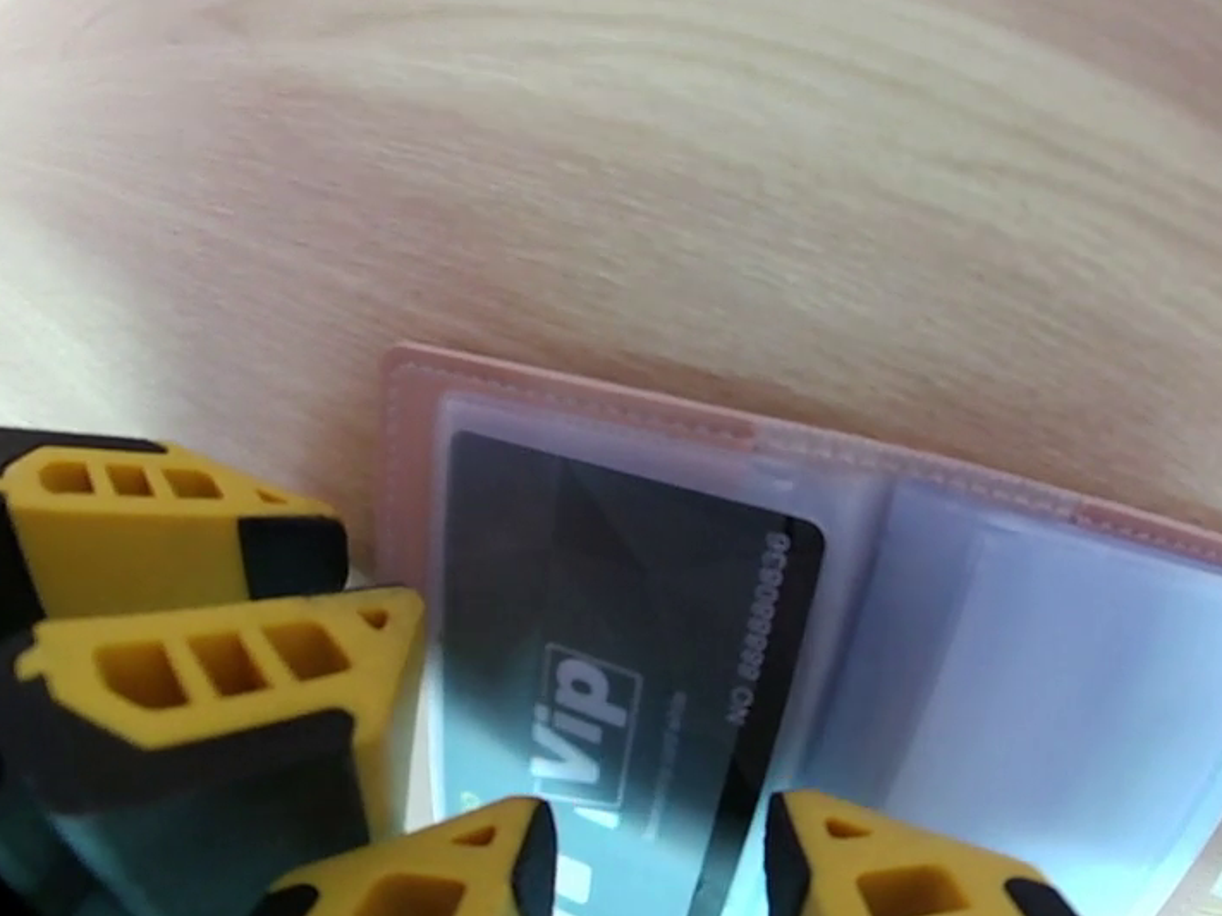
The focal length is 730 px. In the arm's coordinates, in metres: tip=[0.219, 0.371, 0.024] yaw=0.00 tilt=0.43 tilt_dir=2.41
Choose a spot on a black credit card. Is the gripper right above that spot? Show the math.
Black credit card: pixel (628, 614)
Going straight down, the gripper lands at: (689, 780)
Gap right in the picture ~ -0.009 m
Gap up in the picture ~ 0.026 m
Picture right, in the arm's axes = (cos(yaw), sin(yaw)) = (cos(0.00), sin(0.00)) = (1.000, 0.000)
Picture up, in the arm's axes = (-sin(yaw), cos(yaw)) = (0.000, 1.000)
Move = gap right * picture right + gap up * picture up = -0.009 * (1.000, 0.000) + 0.026 * (0.000, 1.000) = (-0.009, 0.026) m
Goal = tip + move = (0.219, 0.371) + (-0.009, 0.026) = (0.210, 0.397) m
Length of the move = sqrt((-0.009)**2 + 0.026**2) = 0.028 m
Lined up (within 0.02 m)? 0.028 >= 0.02, so no
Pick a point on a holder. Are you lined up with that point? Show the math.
Holder: pixel (404, 442)
Going straight down, the gripper lands at: (689, 780)
Gap right in the picture ~ -0.050 m
Gap up in the picture ~ 0.048 m
Picture right, in the arm's axes = (cos(yaw), sin(yaw)) = (cos(0.00), sin(0.00)) = (1.000, 0.000)
Picture up, in the arm's axes = (-sin(yaw), cos(yaw)) = (0.000, 1.000)
Move = gap right * picture right + gap up * picture up = -0.050 * (1.000, 0.000) + 0.048 * (0.000, 1.000) = (-0.050, 0.048) m
Goal = tip + move = (0.219, 0.371) + (-0.050, 0.048) = (0.169, 0.419) m
Length of the move = sqrt((-0.050)**2 + 0.048**2) = 0.069 m
Lined up (within 0.02 m)? 0.069 >= 0.02, so no
